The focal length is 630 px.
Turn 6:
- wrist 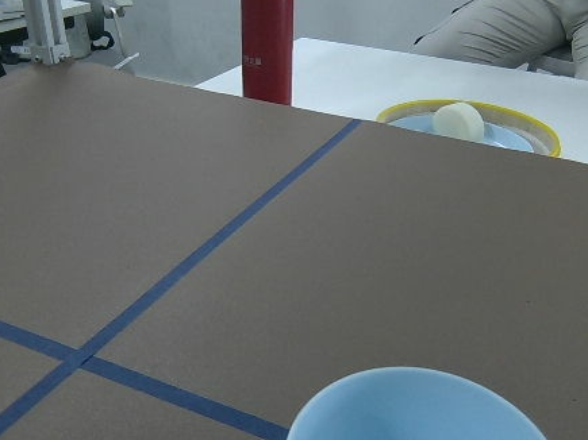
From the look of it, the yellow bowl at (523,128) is 77.7 cm from the camera.
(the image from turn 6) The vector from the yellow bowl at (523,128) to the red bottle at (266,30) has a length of 34.1 cm.
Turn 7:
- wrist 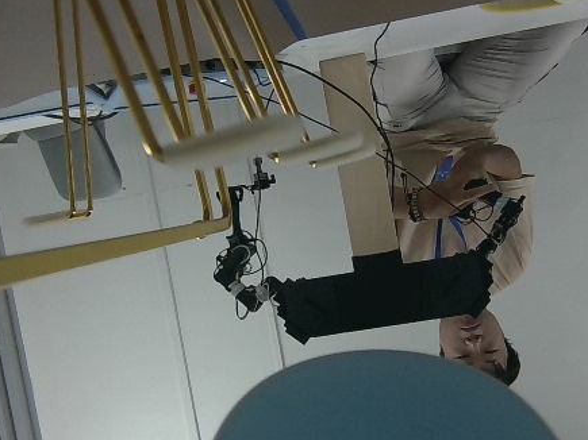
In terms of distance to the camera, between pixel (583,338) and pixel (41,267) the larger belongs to pixel (583,338).
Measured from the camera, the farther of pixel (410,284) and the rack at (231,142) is pixel (410,284).
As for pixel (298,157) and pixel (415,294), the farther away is pixel (415,294).
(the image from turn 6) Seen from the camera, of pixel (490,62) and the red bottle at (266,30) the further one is pixel (490,62).
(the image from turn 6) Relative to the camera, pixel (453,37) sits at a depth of 141.0 cm.
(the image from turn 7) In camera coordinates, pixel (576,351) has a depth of 242.2 cm.
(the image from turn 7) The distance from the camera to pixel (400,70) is 140.2 cm.
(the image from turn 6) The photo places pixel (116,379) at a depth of 31.8 cm.
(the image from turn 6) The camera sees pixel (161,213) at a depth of 47.0 cm.
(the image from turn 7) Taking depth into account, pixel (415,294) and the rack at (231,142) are 116.4 cm apart.
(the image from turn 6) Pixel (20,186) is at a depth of 50.4 cm.
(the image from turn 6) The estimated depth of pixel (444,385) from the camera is 20.0 cm.
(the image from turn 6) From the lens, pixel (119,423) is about 29.4 cm away.
